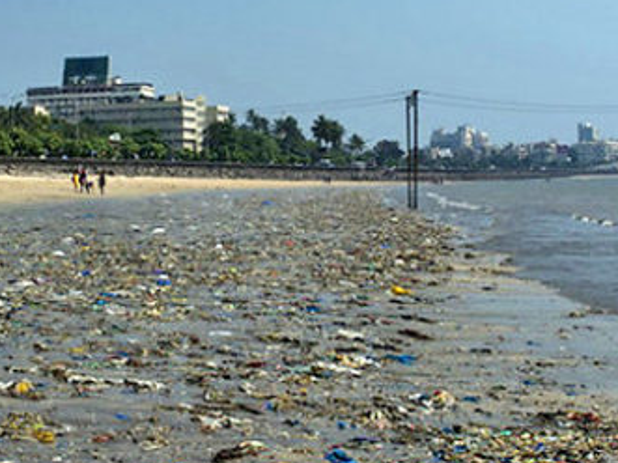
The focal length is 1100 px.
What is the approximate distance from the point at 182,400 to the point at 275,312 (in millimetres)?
4463

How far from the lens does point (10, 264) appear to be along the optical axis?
51.2 ft

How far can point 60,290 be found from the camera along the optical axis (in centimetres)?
1230

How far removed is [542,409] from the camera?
21.9ft

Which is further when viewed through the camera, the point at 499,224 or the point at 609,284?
the point at 499,224

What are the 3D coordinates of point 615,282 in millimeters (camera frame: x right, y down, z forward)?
(4594, 775, 16442)

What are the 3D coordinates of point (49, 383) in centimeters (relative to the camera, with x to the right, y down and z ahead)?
(-164, 96, 685)

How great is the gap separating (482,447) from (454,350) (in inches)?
139

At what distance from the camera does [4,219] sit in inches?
1226

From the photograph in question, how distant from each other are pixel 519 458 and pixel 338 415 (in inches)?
50.4

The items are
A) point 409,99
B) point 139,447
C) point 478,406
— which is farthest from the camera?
point 409,99

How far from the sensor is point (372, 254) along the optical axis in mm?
19816

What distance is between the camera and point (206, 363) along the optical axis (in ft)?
25.9

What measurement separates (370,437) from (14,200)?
45.4 meters

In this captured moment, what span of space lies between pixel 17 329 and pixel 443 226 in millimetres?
26731

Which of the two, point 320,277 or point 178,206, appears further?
point 178,206

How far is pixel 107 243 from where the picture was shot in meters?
21.2

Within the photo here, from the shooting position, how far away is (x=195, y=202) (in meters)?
54.4

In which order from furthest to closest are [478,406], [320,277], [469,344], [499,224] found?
[499,224], [320,277], [469,344], [478,406]

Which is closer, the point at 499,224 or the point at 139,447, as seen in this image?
the point at 139,447

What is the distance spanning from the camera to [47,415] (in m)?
5.96

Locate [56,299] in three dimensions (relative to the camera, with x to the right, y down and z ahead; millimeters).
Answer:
(-2633, 714, 11412)

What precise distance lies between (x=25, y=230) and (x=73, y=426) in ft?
65.9
